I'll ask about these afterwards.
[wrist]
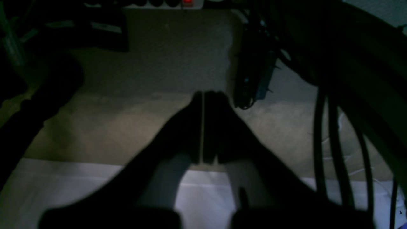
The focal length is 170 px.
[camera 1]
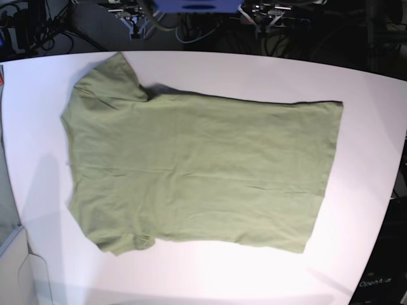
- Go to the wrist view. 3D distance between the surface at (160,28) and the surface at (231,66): 182 mm
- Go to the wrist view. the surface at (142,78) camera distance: 467 mm
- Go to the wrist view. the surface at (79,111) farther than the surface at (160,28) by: 178 mm
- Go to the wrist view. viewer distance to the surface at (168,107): 518 mm
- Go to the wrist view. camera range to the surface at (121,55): 432 mm
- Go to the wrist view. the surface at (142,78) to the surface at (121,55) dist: 75 mm
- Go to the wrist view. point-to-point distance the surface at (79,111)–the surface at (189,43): 440 mm
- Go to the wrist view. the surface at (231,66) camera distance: 425 mm
